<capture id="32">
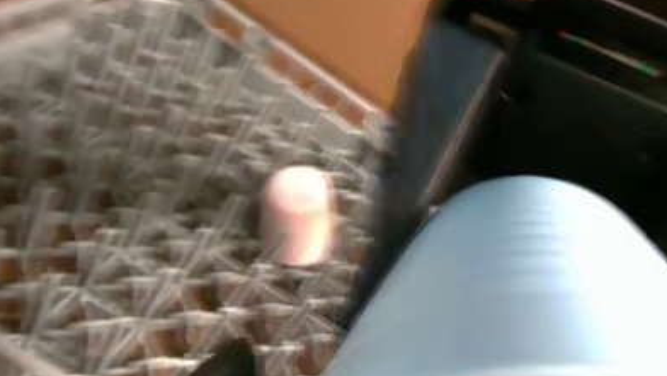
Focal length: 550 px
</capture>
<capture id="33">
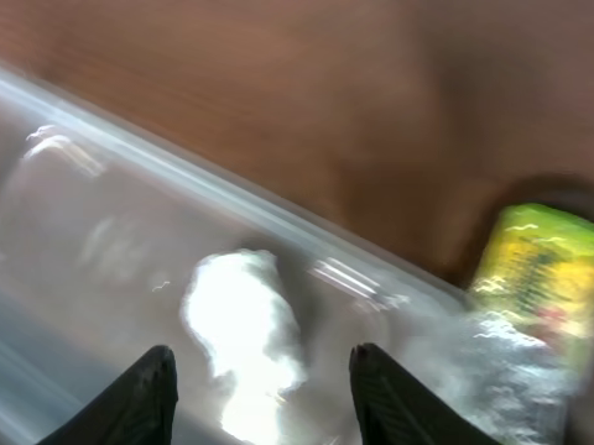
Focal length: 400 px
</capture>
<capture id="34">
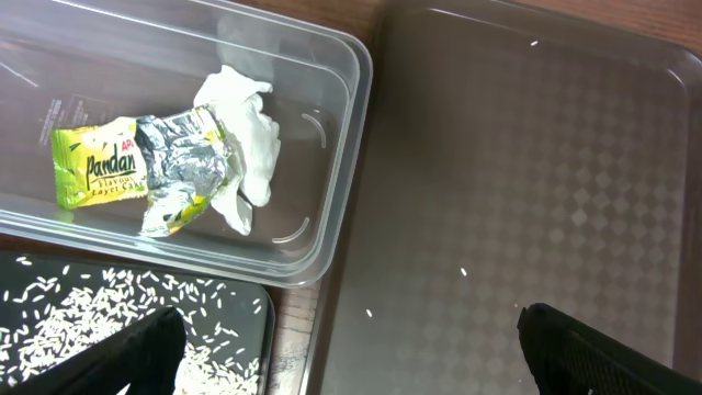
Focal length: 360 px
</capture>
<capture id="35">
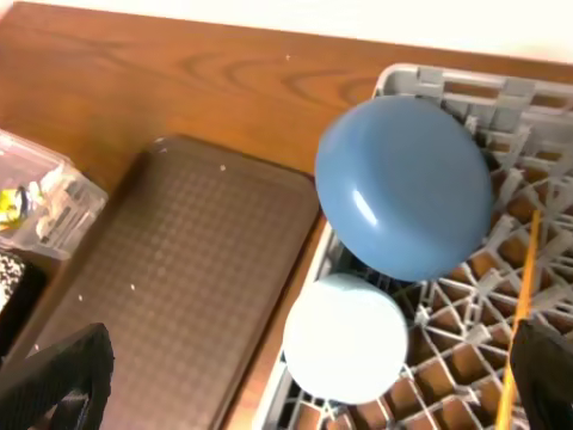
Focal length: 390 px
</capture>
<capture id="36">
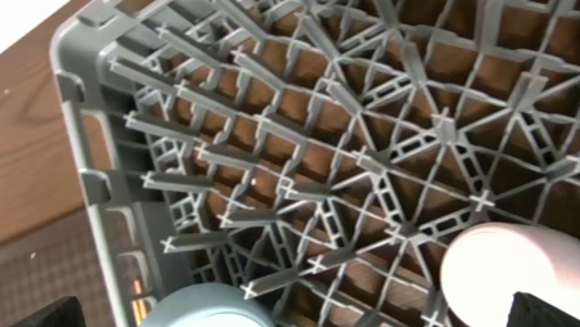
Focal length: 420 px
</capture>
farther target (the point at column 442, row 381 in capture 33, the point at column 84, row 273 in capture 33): the point at column 84, row 273 in capture 33
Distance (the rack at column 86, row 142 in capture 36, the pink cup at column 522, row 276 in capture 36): 33.0 centimetres
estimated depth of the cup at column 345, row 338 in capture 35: 32.5 centimetres
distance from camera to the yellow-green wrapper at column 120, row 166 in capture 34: 24.3 centimetres
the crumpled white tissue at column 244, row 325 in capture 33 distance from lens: 21.1 centimetres
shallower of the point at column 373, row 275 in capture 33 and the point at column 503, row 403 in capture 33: the point at column 503, row 403 in capture 33
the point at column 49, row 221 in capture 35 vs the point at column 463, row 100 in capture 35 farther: the point at column 49, row 221 in capture 35
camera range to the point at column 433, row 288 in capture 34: 26.9 centimetres
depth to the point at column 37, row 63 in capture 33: 29.7 centimetres
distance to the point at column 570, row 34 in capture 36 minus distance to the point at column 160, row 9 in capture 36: -9.0 centimetres
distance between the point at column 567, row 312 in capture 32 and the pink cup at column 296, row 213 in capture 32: 46.3 centimetres
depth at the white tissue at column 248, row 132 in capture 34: 23.0 centimetres
